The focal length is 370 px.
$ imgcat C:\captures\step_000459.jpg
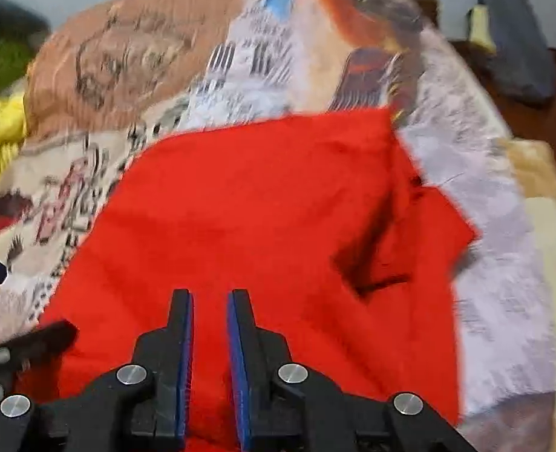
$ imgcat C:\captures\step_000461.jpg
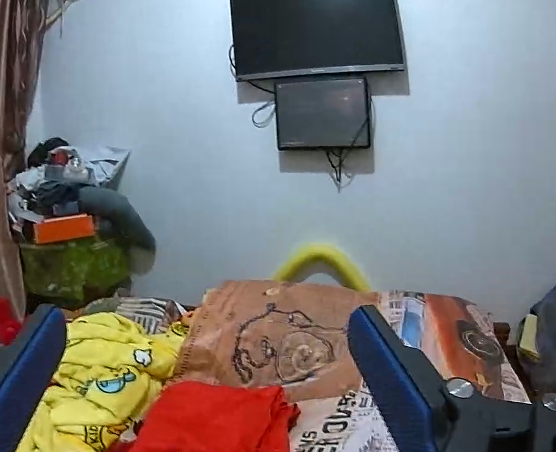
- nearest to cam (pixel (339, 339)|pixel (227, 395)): pixel (227, 395)
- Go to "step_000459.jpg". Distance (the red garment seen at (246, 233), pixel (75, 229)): 223 mm
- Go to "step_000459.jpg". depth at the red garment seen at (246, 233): 220 mm
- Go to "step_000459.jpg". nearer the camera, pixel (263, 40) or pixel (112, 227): pixel (112, 227)
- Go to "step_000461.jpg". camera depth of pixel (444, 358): 700 mm
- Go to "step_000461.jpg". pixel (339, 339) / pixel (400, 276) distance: 878 mm
